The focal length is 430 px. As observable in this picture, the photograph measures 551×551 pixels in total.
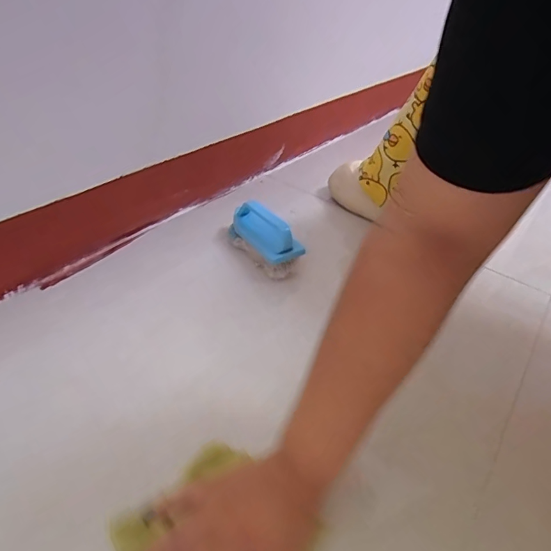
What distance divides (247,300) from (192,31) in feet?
1.116

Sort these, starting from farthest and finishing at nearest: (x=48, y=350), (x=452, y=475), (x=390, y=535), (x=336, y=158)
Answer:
(x=336, y=158), (x=48, y=350), (x=452, y=475), (x=390, y=535)

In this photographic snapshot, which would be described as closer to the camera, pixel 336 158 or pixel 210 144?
pixel 210 144

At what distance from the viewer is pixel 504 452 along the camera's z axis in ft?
1.373

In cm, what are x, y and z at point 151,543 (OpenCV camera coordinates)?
(-9.1, 19.7, 31.4)

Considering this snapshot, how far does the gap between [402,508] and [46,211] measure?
0.491m

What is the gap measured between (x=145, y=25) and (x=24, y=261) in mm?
306

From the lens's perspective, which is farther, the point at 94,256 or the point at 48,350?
the point at 94,256

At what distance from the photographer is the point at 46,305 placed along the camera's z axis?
51.1cm

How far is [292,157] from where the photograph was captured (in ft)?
2.979

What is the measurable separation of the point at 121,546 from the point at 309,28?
2.460 feet

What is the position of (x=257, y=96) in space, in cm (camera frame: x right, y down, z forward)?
(-2.9, -30.0, 71.5)

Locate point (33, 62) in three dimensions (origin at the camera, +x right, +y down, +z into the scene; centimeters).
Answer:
(-22.5, -19.8, 39.8)

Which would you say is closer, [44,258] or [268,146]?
[44,258]

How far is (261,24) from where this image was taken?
62.1cm

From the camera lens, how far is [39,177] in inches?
23.52

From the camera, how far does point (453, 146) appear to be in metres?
0.298

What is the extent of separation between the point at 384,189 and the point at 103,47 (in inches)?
16.35

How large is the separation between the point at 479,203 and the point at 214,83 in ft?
1.511

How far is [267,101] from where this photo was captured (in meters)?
0.743

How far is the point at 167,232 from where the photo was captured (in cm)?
66.7

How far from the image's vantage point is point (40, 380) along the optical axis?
44.2 cm

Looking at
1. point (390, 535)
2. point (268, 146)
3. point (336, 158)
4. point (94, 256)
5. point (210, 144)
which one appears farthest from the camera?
point (336, 158)
